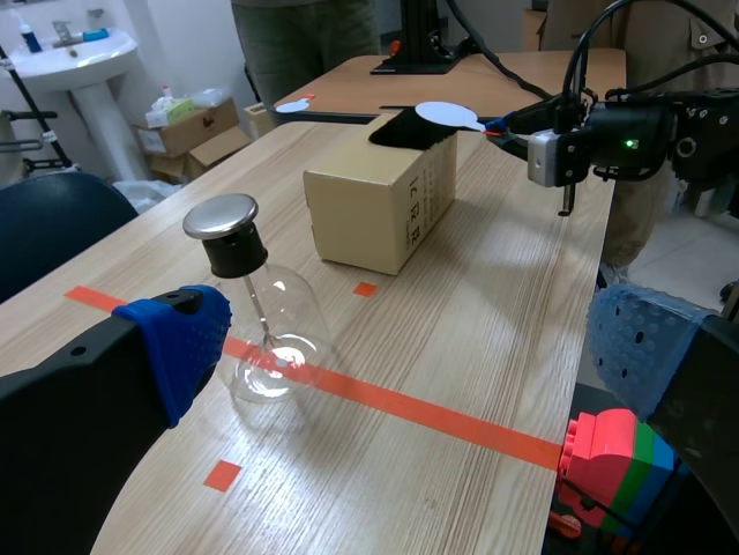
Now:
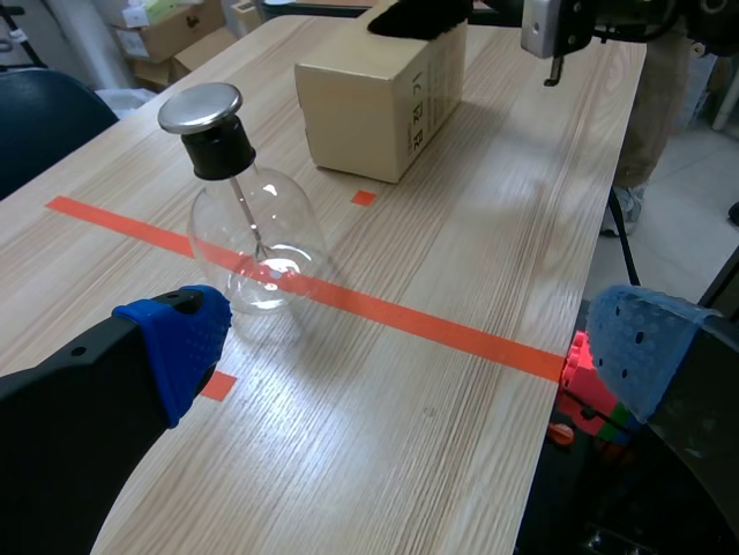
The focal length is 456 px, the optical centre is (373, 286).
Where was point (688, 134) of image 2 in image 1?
[673, 220]
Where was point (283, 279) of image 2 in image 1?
[288, 367]
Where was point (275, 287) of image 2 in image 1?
[280, 375]
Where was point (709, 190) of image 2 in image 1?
[699, 272]
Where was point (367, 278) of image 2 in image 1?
[369, 366]
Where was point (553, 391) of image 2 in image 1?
[552, 480]
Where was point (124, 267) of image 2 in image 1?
hidden
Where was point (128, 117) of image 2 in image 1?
[147, 212]
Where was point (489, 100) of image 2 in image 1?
[480, 197]
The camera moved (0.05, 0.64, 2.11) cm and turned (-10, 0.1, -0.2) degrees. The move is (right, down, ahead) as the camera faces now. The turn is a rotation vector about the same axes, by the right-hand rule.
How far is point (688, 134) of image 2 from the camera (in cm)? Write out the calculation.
Same point in image 1: (673, 220)
Lens distortion: small
With the camera's turn undone = (673, 220) rotated by (10, -0.1, 0.2) degrees = (685, 137)
Parallax in x = 685 - 688 = -3 px, too small to triangulate
Depth ≈ 172.5 cm
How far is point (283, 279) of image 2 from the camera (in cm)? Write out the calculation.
Same point in image 1: (288, 367)
Lens distortion: small
With the camera's turn undone = (288, 367) rotated by (10, -0.1, 0.2) degrees = (288, 286)
Parallax in y = 286 - 279 = 7 px, too small to triangulate
Depth ≈ 32.7 cm
